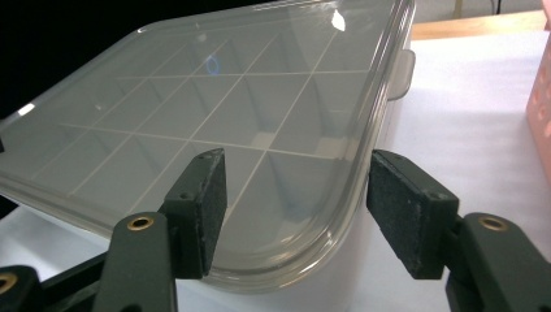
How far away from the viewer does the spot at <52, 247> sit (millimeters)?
Depth: 245 millimeters.
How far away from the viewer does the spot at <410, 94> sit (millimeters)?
247 millimeters or so.
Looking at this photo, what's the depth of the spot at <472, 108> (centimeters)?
21.5 centimeters, roughly.
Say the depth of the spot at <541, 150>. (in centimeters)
16.9 centimeters.
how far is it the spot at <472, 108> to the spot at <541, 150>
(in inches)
About 2.3 inches apart.
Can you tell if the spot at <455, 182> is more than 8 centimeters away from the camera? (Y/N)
Y.
